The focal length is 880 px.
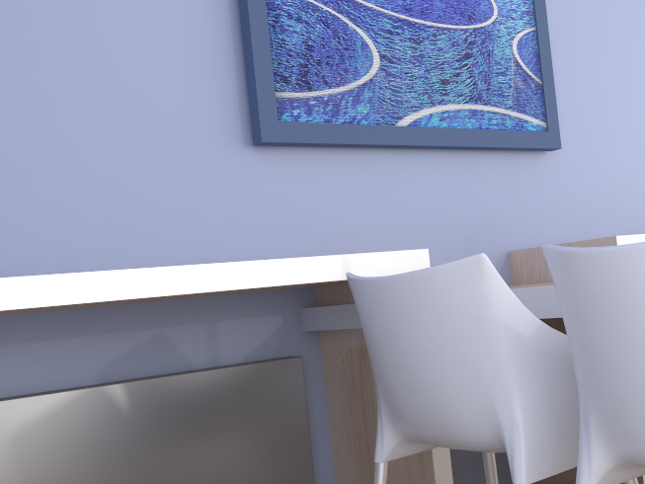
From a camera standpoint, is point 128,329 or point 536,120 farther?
point 536,120

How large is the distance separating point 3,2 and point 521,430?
1.59 m

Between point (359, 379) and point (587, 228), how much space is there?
133cm

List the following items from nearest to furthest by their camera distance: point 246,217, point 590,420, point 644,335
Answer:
point 644,335 < point 590,420 < point 246,217

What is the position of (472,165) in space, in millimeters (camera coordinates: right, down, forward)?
(517, -263, 3011)

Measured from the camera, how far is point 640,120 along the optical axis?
11.7ft

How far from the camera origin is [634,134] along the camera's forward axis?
3532 millimetres

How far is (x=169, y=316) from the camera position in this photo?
91.9 inches

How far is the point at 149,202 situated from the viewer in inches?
92.2

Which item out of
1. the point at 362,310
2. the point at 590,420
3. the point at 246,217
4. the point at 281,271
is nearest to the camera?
the point at 590,420

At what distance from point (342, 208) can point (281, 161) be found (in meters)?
0.25

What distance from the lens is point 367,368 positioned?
2397mm

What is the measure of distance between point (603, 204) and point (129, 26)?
1937 mm

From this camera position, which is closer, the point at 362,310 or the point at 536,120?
the point at 362,310

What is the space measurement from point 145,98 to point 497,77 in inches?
50.1

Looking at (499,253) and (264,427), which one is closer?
(264,427)

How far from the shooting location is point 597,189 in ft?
11.0

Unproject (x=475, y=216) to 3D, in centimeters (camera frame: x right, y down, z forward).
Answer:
(53, -9, 299)

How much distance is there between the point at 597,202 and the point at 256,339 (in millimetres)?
1588

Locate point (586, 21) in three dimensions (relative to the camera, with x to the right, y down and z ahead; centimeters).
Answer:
(103, -86, 343)

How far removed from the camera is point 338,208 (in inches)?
105

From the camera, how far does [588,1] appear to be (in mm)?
3455

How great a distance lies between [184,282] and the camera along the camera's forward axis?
1.87m
